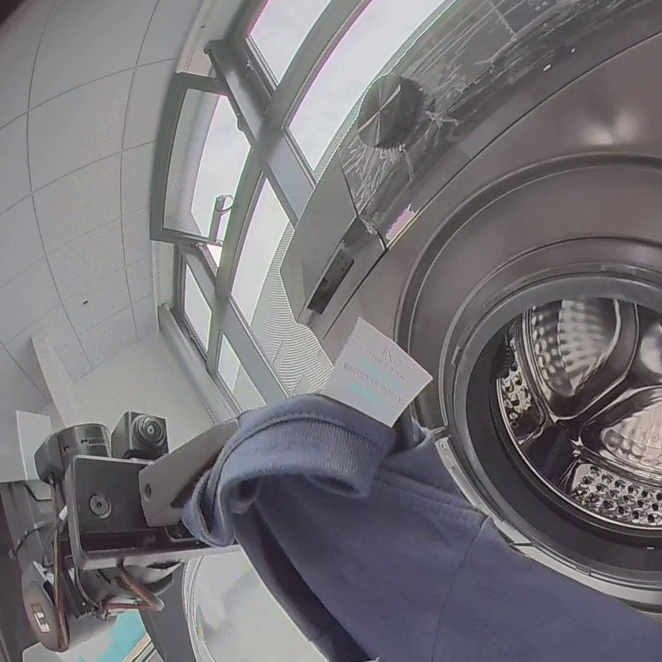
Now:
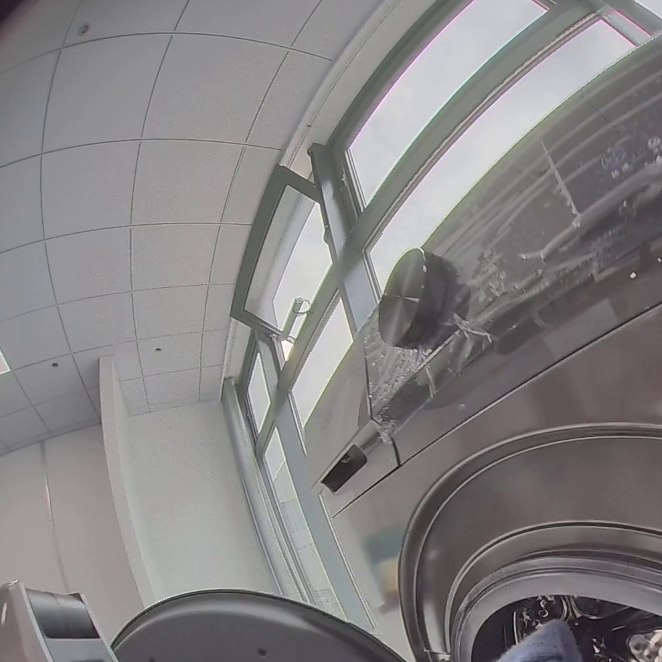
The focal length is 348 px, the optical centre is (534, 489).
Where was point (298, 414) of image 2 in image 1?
[242, 313]
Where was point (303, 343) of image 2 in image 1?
[234, 240]
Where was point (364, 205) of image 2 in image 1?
[276, 82]
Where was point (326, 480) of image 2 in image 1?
[311, 305]
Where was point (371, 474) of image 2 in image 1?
[360, 270]
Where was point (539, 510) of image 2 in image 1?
[507, 244]
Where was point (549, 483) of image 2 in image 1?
[512, 219]
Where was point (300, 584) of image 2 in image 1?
hidden
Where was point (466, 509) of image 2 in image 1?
[448, 266]
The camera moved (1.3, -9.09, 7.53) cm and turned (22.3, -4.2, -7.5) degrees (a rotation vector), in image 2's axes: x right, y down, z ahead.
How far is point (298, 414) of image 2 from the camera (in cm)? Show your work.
Match in image 1: (242, 313)
Lens distortion: too large to triangulate
Depth: about 237.7 cm
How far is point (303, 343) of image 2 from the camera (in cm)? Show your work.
Match in image 1: (234, 240)
Lens distortion: too large to triangulate
Depth: about 196.9 cm
